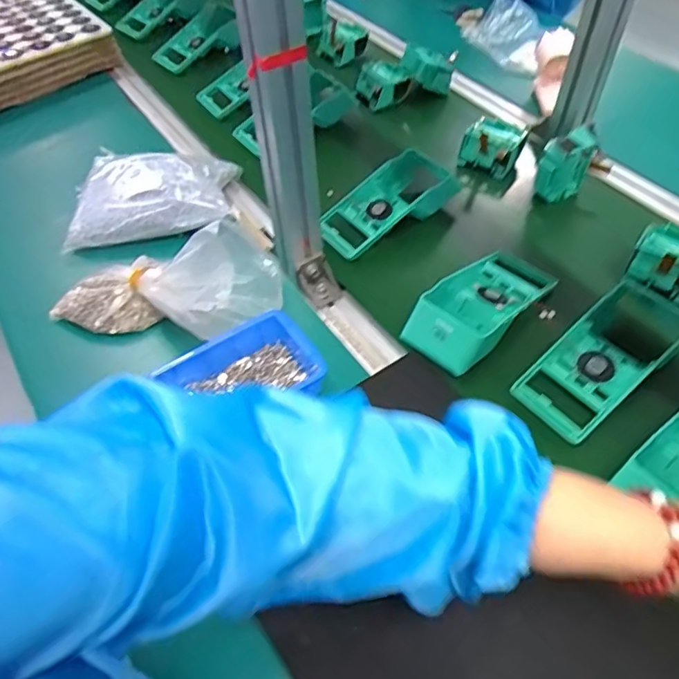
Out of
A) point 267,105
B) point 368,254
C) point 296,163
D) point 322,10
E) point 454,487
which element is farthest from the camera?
point 322,10

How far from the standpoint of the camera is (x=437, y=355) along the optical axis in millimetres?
545

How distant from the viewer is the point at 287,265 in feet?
2.003

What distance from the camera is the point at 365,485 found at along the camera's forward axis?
0.940 ft

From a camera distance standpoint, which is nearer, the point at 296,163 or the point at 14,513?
the point at 14,513

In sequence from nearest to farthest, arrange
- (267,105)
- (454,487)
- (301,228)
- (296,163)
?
(454,487) → (267,105) → (296,163) → (301,228)

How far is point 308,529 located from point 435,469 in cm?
7.3

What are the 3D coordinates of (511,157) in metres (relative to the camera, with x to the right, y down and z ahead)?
(0.236, -0.250, 0.756)

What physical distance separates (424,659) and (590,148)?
60.7cm

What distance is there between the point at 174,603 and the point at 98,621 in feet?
0.160

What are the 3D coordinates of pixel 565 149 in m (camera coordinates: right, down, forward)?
(0.277, -0.232, 0.675)

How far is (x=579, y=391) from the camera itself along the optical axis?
1.734 feet

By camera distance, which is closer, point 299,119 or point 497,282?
point 299,119

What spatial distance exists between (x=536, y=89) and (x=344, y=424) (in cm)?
80.0

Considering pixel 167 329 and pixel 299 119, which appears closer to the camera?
pixel 299 119

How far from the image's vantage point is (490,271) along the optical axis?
629 mm

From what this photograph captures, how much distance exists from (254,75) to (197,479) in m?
0.354

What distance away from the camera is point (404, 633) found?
15.41 inches

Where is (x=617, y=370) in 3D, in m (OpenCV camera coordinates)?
(0.271, 0.030, 0.536)

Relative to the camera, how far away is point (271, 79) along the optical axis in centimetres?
45.7

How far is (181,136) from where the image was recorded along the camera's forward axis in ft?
3.034

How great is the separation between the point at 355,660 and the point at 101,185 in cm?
62.1

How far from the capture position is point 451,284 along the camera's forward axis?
59.8 centimetres
